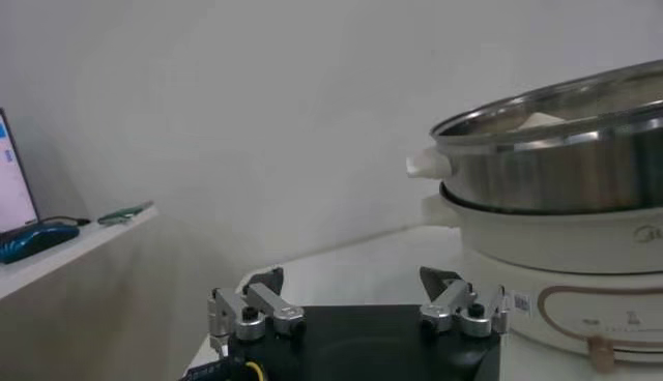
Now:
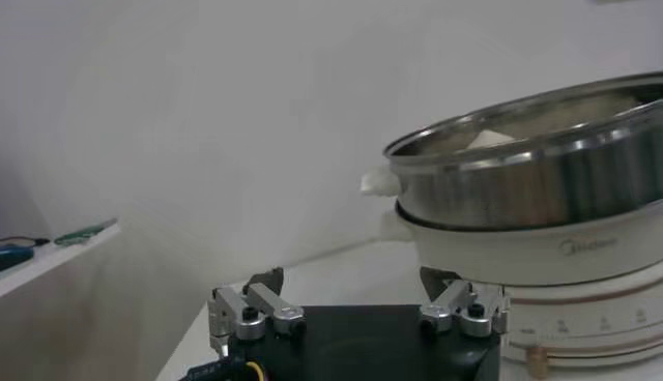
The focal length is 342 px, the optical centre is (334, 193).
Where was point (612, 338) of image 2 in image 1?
out of view
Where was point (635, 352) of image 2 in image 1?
out of view
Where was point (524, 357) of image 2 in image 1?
[586, 350]
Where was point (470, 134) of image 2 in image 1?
[520, 117]
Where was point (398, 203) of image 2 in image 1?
[443, 186]
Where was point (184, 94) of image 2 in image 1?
[219, 78]
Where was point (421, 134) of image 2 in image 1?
[468, 115]
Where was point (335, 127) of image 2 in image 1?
[370, 112]
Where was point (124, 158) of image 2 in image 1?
[160, 142]
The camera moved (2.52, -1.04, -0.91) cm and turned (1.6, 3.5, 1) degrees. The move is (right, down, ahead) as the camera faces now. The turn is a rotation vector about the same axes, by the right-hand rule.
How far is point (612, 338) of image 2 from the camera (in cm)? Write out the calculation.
Match in image 1: out of view, so can't triangulate
Depth by eye ≈ 27.6 cm
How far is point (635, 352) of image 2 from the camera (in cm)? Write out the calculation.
Match in image 1: out of view, so can't triangulate
Depth by eye ≈ 27.8 cm
